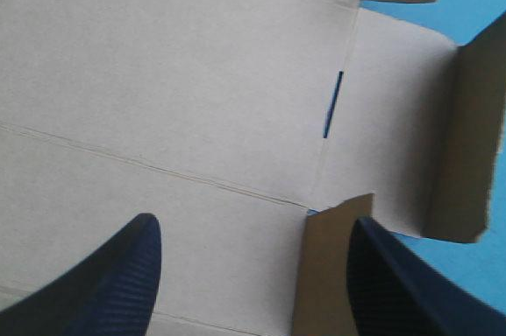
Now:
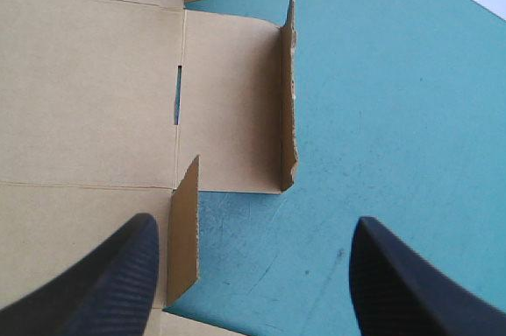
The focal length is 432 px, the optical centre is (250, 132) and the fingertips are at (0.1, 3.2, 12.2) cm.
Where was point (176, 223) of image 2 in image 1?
[318, 255]
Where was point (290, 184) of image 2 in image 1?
[458, 241]
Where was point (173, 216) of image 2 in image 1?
[309, 241]
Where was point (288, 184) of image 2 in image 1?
[450, 238]
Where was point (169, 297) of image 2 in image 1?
[296, 332]
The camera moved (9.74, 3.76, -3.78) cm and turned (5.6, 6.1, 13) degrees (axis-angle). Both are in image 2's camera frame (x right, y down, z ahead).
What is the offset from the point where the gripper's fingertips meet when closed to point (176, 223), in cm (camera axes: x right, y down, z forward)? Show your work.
Match in image 1: (318, 255)
Lens distortion: small
With the camera's turn undone = (318, 255) rotated by (-5.6, -6.1, -13) degrees = (304, 286)
Parallax in x = 304 − 176 = 128 px
Pixels from centre = 304 − 250 = 54 px
Depth = (focal length × move right − pixels from centre × move ahead) ÷ parallax = (432 × 9.74 − 54 × (-3.78)) ÷ 128 = (4207.68 − (-204.12)) ÷ 128 = 4411.8 ÷ 128 = 34.5 cm
Right of the camera = (x − centre x) × depth ÷ focal length = (176 − 250) × 34.5 ÷ 432 = -5.9 cm
Down from the camera = (y − centre y) × depth ÷ focal length = (223 − 132) × 34.5 ÷ 432 = 7.3 cm
Offset = (right, down, depth) − fingertips = (-5.9, 7.3, 34.5) − (0.1, 3.2, 12.2) = (-6.0, 4.1, 22.3) cm
Between the fingers? no
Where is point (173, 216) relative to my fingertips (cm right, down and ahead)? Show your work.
Match in image 1: (309, 241)
Lens distortion: small
With the camera's turn undone = (309, 241) rotated by (-5.6, -6.1, -13) degrees = (292, 274)
Parallax in x = 292 − 173 = 119 px
Pixels from centre = 292 − 250 = 42 px
Depth = (focal length × move right − pixels from centre × move ahead) ÷ parallax = (432 × 9.74 − 42 × (-3.78)) ÷ 119 = (4207.68 − (-158.76)) ÷ 119 = 4366.44 ÷ 119 = 36.7 cm
Right of the camera = (x − centre x) × depth ÷ focal length = (173 − 250) × 36.7 ÷ 432 = -6.5 cm
Down from the camera = (y − centre y) × depth ÷ focal length = (216 − 132) × 36.7 ÷ 432 = 7.1 cm
Offset = (right, down, depth) − fingertips = (-6.5, 7.1, 36.7) − (0.1, 3.2, 12.2) = (-6.6, 3.9, 24.5) cm
Between the fingers? no
